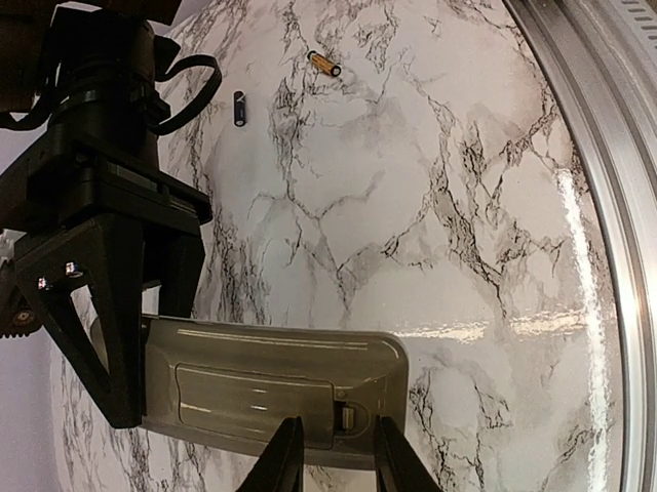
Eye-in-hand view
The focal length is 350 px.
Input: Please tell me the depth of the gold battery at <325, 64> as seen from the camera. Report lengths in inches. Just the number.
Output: 10.6
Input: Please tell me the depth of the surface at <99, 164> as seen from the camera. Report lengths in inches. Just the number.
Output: 3.8
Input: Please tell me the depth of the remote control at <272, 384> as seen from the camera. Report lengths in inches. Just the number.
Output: 4.0
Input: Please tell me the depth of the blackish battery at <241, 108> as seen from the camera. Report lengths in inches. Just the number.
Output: 12.2
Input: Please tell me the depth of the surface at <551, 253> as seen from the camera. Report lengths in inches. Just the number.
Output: 6.6
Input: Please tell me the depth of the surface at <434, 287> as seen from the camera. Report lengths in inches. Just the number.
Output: 7.7
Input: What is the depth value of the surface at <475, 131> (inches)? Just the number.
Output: 8.0
